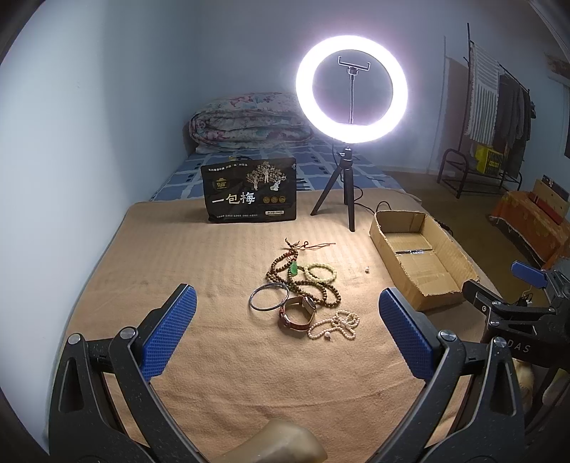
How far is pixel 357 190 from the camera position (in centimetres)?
73.5

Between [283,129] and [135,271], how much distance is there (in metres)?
1.068

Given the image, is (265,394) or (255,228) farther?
(255,228)

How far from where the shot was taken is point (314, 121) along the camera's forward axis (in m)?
0.443

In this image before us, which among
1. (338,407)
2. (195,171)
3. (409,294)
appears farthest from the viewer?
(195,171)

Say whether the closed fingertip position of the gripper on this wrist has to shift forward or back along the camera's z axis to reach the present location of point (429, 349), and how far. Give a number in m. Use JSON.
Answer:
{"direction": "back", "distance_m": 0.073}

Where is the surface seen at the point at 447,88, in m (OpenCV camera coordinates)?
(1.631, -1.370, 1.431)

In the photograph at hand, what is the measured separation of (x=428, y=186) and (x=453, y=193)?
0.889 feet

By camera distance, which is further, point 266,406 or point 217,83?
point 217,83

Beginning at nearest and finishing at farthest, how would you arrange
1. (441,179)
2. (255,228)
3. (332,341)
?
1. (332,341)
2. (255,228)
3. (441,179)

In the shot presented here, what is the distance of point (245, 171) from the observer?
523 millimetres

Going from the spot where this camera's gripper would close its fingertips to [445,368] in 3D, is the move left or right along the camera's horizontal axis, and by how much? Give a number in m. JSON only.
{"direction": "right", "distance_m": 0.052}

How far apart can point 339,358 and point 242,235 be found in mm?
351

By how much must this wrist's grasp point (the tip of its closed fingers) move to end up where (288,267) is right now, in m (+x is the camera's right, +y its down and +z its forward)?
(0.005, 0.052, 0.304)

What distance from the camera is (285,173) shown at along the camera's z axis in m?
0.535

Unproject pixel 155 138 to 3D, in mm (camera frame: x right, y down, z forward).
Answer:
(-541, -356, 742)

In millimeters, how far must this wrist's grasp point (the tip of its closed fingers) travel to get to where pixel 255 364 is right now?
218

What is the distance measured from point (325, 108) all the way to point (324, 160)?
623 mm

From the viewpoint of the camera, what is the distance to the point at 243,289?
386mm

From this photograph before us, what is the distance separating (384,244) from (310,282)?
0.171 m

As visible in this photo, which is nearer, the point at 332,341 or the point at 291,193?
the point at 332,341

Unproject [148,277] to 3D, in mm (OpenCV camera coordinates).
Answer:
(-289, 112, 387)

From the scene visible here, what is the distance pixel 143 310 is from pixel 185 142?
1.052 meters

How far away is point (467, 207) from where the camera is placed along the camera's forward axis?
1375mm

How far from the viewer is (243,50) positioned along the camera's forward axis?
117.6cm

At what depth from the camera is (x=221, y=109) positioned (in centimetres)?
102.7

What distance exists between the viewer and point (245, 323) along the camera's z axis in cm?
32.4
